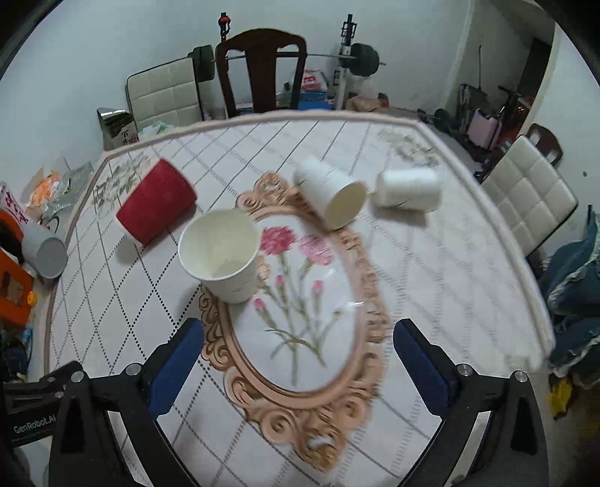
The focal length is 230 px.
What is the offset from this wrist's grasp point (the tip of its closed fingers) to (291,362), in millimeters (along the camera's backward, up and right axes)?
(-89, -74, -7)

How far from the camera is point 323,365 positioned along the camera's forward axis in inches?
8.54

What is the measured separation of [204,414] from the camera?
181 mm

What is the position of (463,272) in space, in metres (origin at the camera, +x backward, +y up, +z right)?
(-0.280, -0.028, 0.247)

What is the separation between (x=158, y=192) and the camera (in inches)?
9.83

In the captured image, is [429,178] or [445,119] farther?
[445,119]

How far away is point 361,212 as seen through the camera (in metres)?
0.33

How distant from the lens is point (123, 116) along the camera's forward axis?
0.64 metres

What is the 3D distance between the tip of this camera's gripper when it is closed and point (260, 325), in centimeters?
12.2

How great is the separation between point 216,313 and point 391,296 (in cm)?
20.4

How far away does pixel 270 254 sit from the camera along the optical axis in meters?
0.28

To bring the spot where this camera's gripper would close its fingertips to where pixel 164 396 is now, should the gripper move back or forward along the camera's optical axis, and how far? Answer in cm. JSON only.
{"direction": "back", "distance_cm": 6.2}

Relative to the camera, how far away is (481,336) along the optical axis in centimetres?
22.8

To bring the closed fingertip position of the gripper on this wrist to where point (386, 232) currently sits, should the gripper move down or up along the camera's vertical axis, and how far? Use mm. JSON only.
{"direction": "up", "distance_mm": 67}

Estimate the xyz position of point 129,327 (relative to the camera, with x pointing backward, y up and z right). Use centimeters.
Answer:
(-22.0, -9.2, -20.9)

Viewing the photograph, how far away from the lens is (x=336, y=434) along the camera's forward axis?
17.7 cm

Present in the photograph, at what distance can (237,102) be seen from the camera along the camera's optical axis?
180.7 cm

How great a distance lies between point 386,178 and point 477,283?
213 millimetres

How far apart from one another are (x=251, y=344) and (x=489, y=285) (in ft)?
1.17

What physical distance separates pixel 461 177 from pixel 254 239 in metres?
0.48

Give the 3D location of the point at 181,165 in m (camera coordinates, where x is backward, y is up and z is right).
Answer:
(-0.376, 0.169, -0.221)

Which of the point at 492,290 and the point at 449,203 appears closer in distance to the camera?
the point at 492,290

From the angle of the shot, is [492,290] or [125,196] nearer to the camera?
[492,290]

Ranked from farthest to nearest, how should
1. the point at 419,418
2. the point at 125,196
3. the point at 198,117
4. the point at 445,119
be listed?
the point at 445,119 > the point at 198,117 > the point at 125,196 > the point at 419,418

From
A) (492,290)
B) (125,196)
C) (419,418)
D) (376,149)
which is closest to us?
(419,418)

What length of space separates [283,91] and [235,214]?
6.833 ft

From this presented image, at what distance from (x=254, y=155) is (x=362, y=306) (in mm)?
315
